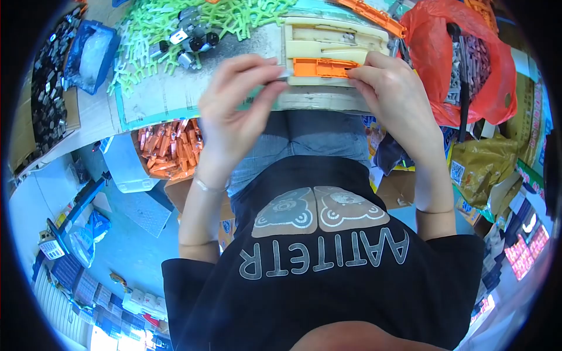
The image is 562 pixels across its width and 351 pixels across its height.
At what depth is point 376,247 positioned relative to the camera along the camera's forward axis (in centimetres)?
17.3

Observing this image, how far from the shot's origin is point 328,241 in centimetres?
19.2

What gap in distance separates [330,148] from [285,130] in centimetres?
11.5

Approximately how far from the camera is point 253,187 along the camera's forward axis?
0.358m

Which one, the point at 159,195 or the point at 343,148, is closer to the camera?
the point at 343,148

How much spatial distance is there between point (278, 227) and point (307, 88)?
0.587 feet

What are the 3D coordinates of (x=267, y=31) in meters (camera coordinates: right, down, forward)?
(-0.021, -0.181, 0.172)

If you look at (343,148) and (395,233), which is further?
(343,148)

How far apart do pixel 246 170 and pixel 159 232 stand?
1196mm

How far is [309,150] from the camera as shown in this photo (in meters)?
0.368

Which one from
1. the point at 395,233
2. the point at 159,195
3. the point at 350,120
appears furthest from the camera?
the point at 159,195

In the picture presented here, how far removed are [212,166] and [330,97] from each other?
0.579ft

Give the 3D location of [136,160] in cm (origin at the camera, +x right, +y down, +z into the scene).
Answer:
(-71.5, -7.5, 65.1)

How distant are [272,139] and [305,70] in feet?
0.597

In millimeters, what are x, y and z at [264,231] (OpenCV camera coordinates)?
(-22, 64, 200)

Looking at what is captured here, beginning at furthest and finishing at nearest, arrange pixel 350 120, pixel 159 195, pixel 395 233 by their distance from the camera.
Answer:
pixel 159 195 → pixel 350 120 → pixel 395 233

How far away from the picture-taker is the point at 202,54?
17.7 cm

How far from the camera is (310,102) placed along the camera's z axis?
0.227 meters

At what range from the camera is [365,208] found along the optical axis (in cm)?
20.1

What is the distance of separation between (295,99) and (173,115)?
0.177 meters

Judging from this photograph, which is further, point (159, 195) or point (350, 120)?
point (159, 195)

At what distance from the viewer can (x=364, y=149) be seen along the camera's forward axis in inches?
14.47

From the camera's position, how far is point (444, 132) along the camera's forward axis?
44.0 centimetres
